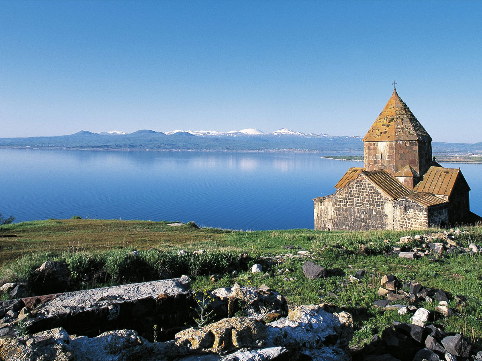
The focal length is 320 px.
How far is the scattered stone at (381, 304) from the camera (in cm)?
543.0
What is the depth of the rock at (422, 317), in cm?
476.2
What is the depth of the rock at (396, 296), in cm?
558.2
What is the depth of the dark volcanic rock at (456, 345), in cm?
387.9
